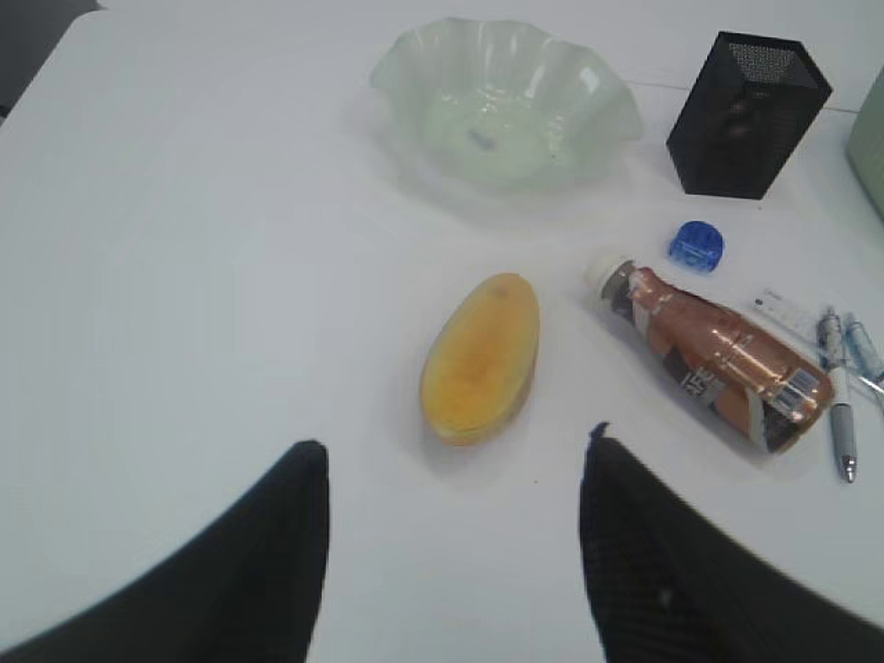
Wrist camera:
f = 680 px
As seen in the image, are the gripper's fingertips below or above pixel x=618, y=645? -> Above
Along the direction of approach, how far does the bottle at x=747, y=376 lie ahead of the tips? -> Approximately 0.260 metres
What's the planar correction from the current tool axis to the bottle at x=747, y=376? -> Right 0.175 metres and down 0.108 metres
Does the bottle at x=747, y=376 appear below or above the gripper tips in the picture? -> Above
